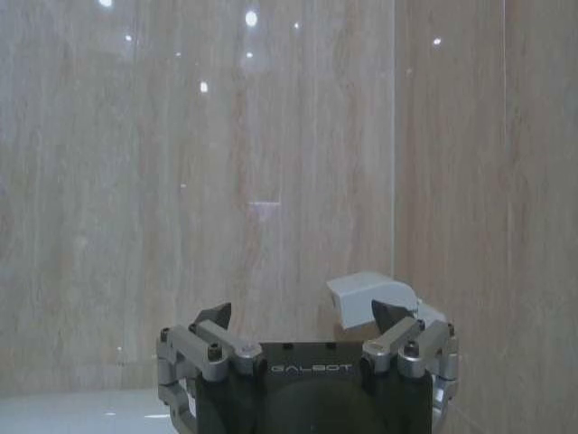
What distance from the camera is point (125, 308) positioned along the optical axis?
1.373ft

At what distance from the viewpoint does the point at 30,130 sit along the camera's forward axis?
0.43 meters

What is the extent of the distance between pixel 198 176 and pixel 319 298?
0.23 meters

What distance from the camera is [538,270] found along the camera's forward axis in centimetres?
28.0

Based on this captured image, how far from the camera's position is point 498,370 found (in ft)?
1.06

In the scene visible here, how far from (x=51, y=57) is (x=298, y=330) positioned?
0.49 metres

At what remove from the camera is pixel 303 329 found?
0.45 meters

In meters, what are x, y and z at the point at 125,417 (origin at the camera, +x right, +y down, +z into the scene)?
(-0.211, 0.179, 0.369)

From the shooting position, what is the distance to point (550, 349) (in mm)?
269

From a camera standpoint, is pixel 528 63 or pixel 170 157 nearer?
pixel 528 63

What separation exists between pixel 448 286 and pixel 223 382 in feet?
1.27

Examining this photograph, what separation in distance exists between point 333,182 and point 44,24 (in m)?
0.48

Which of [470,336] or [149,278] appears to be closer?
[470,336]

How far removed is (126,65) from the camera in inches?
17.95

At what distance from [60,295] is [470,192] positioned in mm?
564

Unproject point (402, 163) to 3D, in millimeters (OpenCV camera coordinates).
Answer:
(185, -82, 494)

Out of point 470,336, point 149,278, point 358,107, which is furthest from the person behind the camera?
point 358,107

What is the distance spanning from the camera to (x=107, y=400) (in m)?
0.39

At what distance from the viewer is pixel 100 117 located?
442 mm

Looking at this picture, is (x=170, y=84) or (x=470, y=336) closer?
(x=470, y=336)

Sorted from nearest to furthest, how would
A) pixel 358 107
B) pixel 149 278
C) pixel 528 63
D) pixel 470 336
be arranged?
pixel 528 63 < pixel 470 336 < pixel 149 278 < pixel 358 107

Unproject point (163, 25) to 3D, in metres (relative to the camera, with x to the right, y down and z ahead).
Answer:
(-0.210, -0.246, 0.470)

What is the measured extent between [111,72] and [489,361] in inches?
23.64
